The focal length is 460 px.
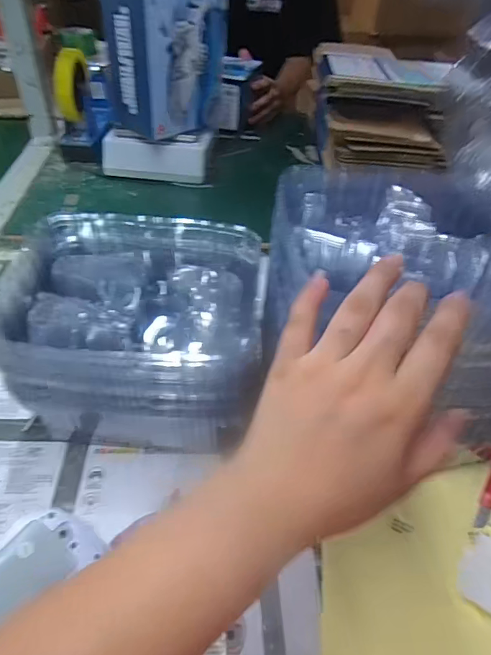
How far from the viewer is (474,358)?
29.4 centimetres

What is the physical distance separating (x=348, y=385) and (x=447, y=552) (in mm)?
247

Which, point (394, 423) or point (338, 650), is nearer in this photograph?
point (394, 423)

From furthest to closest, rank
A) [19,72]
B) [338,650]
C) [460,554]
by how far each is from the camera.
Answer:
[19,72]
[460,554]
[338,650]

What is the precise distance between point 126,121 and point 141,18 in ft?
0.540

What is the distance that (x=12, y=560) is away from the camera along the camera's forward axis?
0.283 metres

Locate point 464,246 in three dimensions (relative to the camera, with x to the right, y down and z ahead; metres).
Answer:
(0.139, -0.051, 0.296)

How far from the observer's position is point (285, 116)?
3.452 feet

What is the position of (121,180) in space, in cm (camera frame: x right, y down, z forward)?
(-21.5, -25.3, 78.6)

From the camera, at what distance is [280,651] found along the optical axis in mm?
302

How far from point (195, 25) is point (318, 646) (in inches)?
29.84

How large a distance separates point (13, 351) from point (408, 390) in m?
0.273

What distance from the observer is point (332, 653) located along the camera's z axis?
0.302 m

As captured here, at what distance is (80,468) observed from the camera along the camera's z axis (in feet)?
1.268

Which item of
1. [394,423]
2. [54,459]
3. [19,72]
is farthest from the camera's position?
[19,72]

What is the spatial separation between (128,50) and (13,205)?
290 millimetres

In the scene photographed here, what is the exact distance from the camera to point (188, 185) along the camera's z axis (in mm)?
791

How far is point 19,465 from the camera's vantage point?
386mm

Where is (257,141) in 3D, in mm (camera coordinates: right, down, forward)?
(25, -407, 1007)

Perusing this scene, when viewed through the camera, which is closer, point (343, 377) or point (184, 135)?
point (343, 377)

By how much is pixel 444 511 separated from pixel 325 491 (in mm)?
245

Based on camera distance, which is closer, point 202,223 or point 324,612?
point 324,612

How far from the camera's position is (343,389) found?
0.196 m
